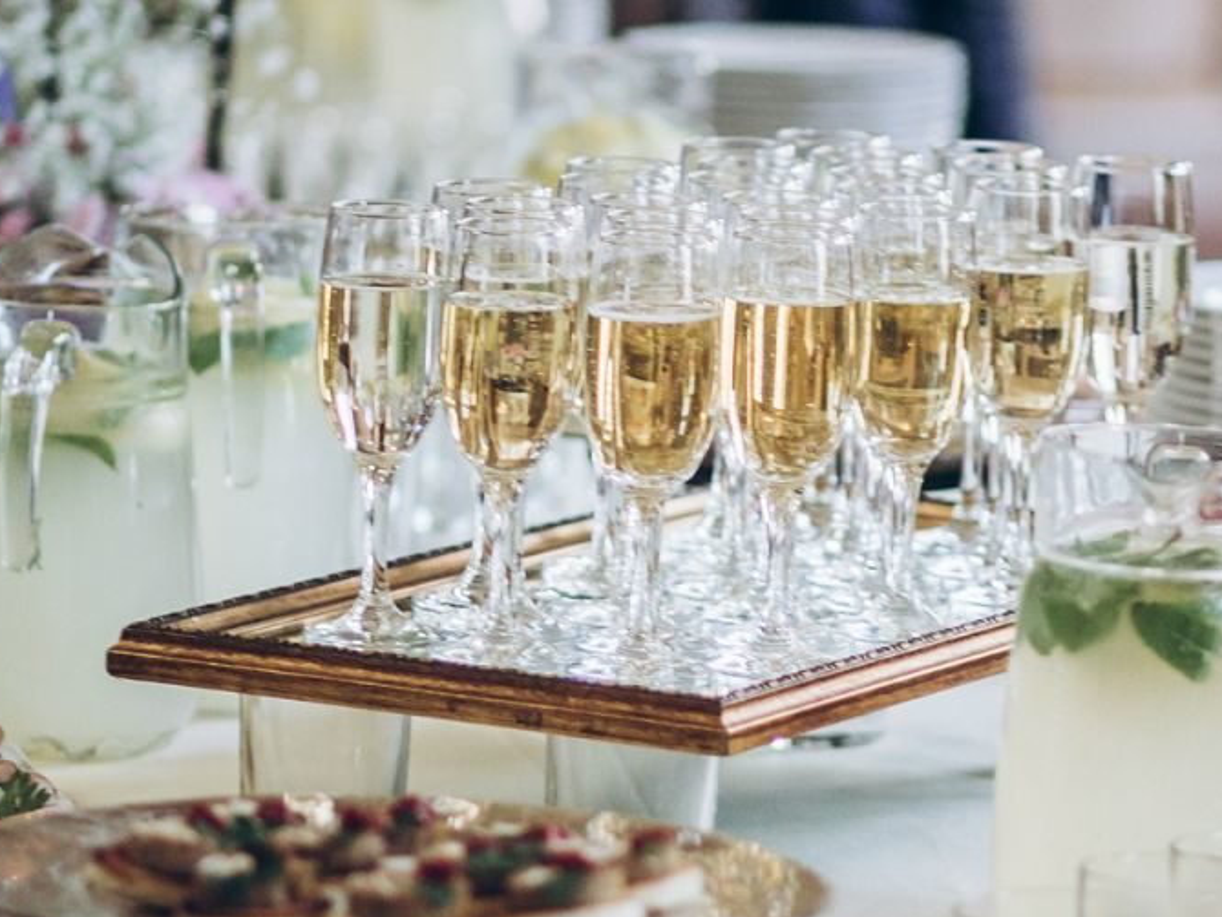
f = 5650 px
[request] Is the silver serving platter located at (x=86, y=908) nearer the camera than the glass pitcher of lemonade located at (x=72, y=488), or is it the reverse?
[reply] silver serving platter
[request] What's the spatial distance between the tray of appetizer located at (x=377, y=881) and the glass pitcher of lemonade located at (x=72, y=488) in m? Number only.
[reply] 0.65
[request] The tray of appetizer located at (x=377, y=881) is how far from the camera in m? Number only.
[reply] 2.35
